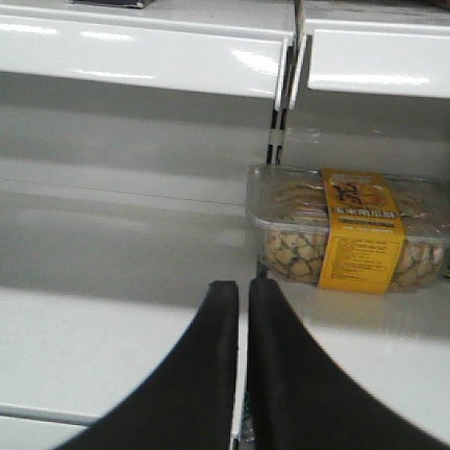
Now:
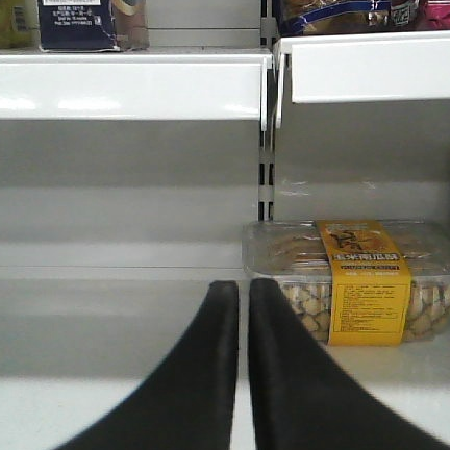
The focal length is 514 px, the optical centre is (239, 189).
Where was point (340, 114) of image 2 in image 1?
hidden
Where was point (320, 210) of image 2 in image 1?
[328, 159]
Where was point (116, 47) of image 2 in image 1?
[140, 4]
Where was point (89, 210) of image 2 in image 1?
[100, 135]
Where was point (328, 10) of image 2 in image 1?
out of view
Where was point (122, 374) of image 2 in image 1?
[125, 297]
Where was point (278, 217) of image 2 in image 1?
[286, 161]
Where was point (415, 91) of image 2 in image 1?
[431, 89]
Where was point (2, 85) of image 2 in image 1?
[27, 40]
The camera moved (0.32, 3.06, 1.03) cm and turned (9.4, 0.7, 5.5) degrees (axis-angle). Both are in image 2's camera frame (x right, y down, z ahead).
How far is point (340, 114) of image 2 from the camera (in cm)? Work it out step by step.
In image 1: hidden, so can't triangulate
Estimated depth ≈ 59.8 cm
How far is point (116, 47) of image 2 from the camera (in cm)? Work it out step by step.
In image 1: (140, 4)
Lens distortion: small
Without the rotation = (140, 4) rotated by (-9.4, -0.7, -5.5) degrees = (125, 104)
Disparity in y = 104 - 47 = 57 px
Pixels from centre = 104 - 189 = -85 px
Depth = (focal length * move down - pixels from centre * move ahead) / disparity = (514 * 3.06 - (-85) * 1.03) / 57 = (1572.84 - (-87.55)) / 57 = 1660.39 / 57 = 29.1 cm
